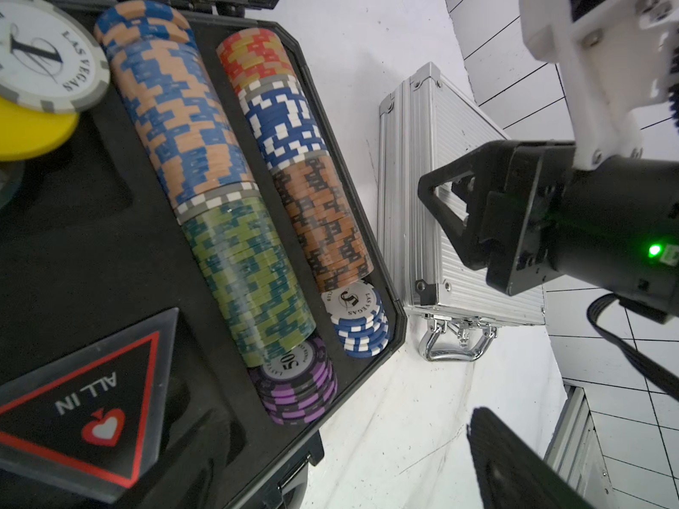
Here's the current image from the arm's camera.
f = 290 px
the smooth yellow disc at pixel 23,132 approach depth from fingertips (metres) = 0.041
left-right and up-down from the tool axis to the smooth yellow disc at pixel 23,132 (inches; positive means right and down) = (-4.1, -3.1)
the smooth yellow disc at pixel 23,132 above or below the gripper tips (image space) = above
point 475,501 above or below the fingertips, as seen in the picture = below
